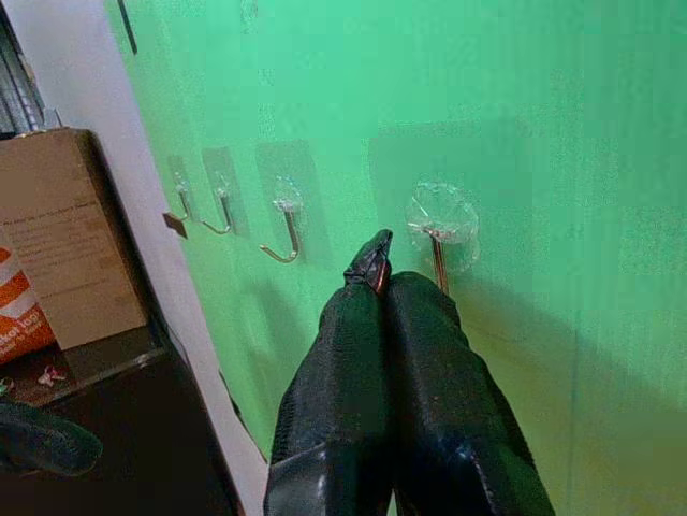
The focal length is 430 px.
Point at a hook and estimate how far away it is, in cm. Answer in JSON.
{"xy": [290, 258], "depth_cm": 21.0}
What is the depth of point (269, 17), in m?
0.16
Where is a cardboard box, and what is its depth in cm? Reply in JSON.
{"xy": [60, 219], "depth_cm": 78.3}
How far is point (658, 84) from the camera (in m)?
0.07
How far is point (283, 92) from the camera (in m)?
0.17
